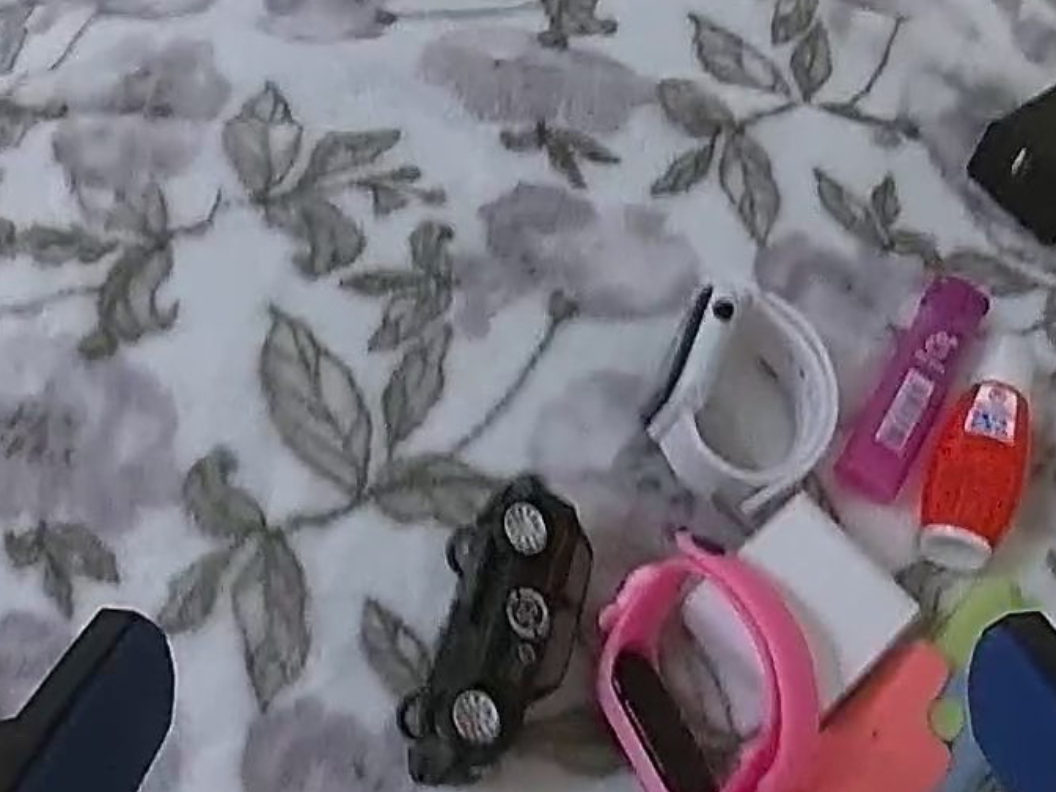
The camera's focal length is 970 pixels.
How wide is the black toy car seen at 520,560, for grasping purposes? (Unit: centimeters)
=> 3.1 centimeters
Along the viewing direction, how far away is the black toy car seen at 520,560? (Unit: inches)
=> 8.5 inches
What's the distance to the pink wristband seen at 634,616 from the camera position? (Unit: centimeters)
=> 22.4 centimeters
